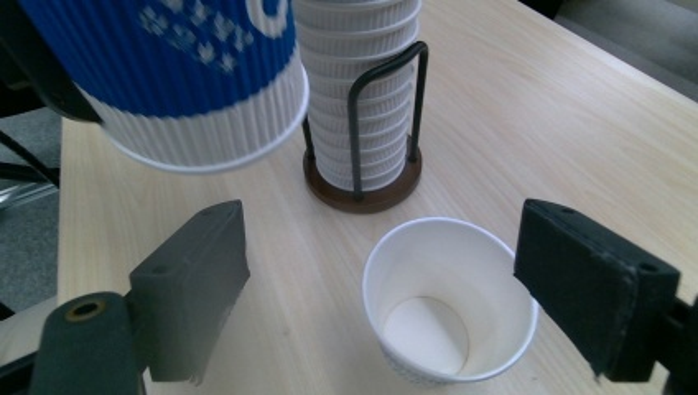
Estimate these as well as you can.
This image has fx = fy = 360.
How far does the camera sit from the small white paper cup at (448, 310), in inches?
Around 9.8 inches

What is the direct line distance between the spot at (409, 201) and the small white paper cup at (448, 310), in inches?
Around 3.8 inches

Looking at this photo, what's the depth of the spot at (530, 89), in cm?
Around 38.6 centimetres

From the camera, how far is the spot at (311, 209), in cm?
Around 30.8 centimetres

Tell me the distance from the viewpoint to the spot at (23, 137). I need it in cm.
Around 140.2 centimetres

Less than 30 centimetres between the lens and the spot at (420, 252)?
Yep

